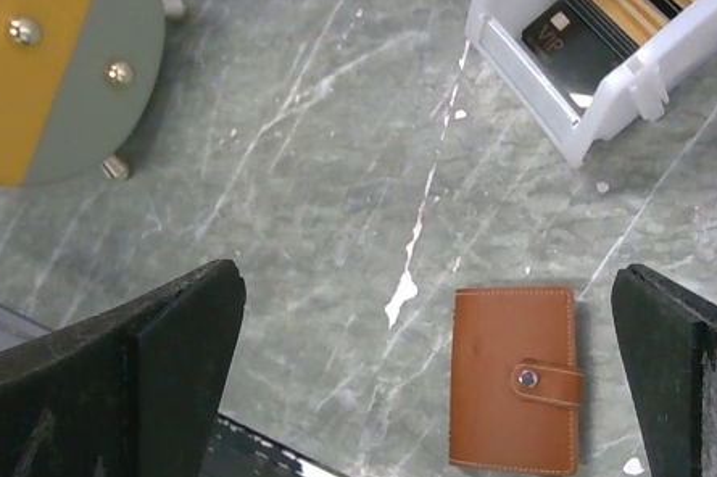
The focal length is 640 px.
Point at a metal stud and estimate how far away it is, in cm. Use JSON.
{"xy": [24, 31], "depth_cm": 44.2}
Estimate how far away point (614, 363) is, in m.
0.363
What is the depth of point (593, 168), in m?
0.391
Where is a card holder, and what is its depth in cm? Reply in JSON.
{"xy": [514, 397], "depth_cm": 36.4}
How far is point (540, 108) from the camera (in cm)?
37.5
